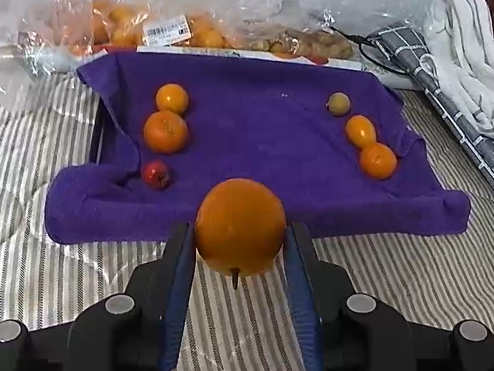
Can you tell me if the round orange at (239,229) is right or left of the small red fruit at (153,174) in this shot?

right

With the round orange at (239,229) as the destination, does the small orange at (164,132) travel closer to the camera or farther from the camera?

closer

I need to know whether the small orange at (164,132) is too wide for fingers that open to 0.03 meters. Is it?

yes

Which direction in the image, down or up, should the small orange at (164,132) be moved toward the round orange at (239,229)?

down

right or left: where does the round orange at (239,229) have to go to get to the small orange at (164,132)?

left

